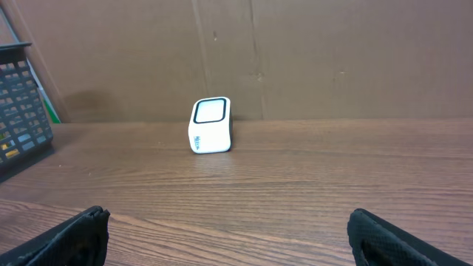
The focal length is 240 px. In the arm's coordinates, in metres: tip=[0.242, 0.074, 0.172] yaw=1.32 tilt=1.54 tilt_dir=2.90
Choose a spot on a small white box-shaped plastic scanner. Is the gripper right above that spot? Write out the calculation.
Small white box-shaped plastic scanner: at (211, 117)
Going straight down, the gripper lands: below the picture
Error right in the picture ≈ -0.073 m
Error up in the picture ≈ 0.418 m
Picture right, in the arm's axes = (cos(yaw), sin(yaw)) = (cos(1.32), sin(1.32)) = (0.248, 0.969)
Picture up, in the arm's axes = (-sin(yaw), cos(yaw)) = (-0.969, 0.248)
Move = error right × picture right + error up × picture up = -0.073 × (0.248, 0.969) + 0.418 × (-0.969, 0.248) = (-0.423, 0.033) m
Target = tip + move = (0.242, 0.074) + (-0.423, 0.033) = (-0.181, 0.107) m
Length of the move = √((-0.423)² + 0.033²) = 0.424 m
Lined up (within 0.02 m)? 0.424 ≥ 0.02, so no
